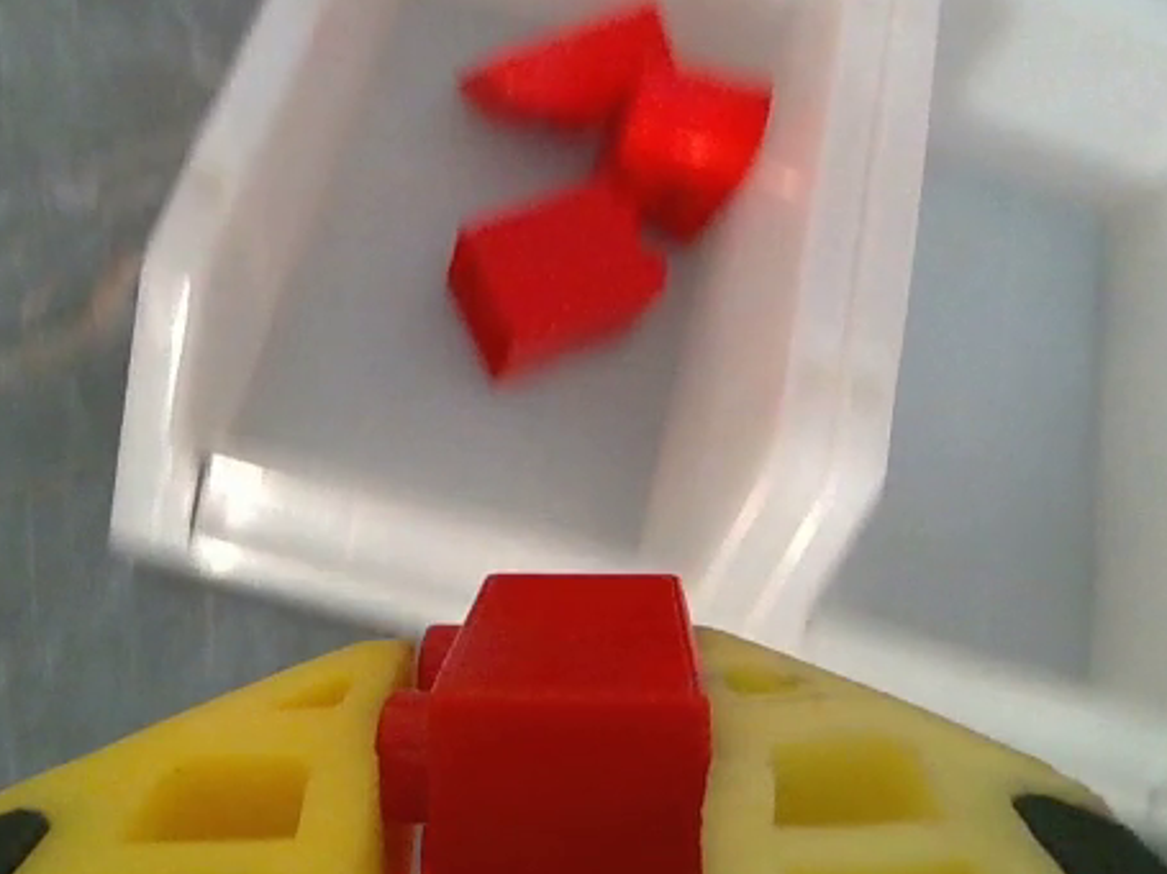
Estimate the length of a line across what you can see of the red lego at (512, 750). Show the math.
Physical size ≈ 2.3 cm
Opposite edges: (380, 750), (709, 750)
Apparent size = 709 − 380 = 329 px
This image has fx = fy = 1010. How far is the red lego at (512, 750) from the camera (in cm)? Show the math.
Distance = focal length × physical size ÷ apparent size = 1010 × 2.3 ÷ 329 = 7.1 cm
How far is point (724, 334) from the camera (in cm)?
22.3
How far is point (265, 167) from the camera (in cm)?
18.6
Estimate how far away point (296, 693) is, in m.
0.079
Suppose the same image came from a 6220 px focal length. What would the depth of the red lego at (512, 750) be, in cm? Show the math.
Distance = focal length × physical size ÷ apparent size = 6220 × 2.3 ÷ 329 = 43.5 cm
